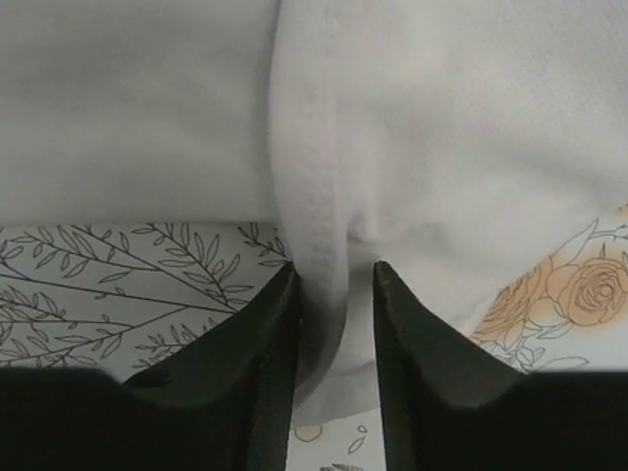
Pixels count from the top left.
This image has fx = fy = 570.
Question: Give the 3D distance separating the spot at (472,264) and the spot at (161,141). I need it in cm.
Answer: 8.6

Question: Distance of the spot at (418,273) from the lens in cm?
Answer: 15.2

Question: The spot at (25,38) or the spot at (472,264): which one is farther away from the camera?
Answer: spot at (472,264)

